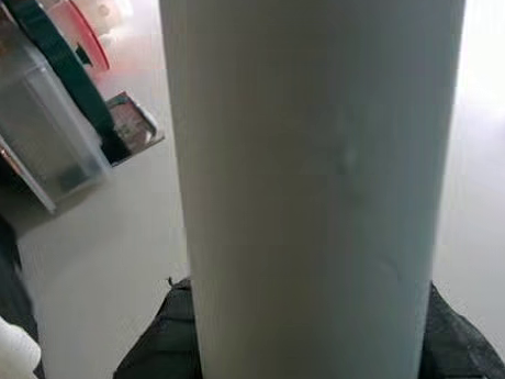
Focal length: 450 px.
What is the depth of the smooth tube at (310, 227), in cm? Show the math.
Real span ≈ 3.2 cm
Edge pixels: (186, 227), (436, 227)
Apparent span = 436 - 186 = 250 px
Distance = focal length · real span / apparent span = 450 · 3.2 / 250 = 5.8 cm
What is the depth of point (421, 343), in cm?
6.2
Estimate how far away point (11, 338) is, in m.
0.40
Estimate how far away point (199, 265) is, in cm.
5.8
